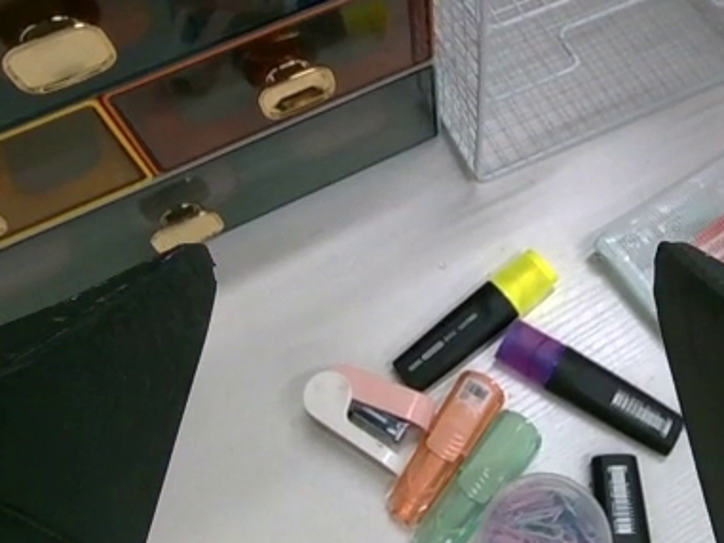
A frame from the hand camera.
- Compute the distance along the gripper's forward axis from the finger tips to the orange correction tape seen at (449, 443).
a: 53 millimetres
b: 15 millimetres
c: 102 millimetres
d: 28 millimetres
- a
- By how much, and which way, is the orange correction tape seen at (449, 443) off to the side of the gripper in millimetres?
- right 2 millimetres
- fingertips to the pink stapler seen at (369, 399), forward component along the tool axis only?
a: 22 millimetres
b: 72 millimetres
c: 40 millimetres
d: 130 millimetres
- b
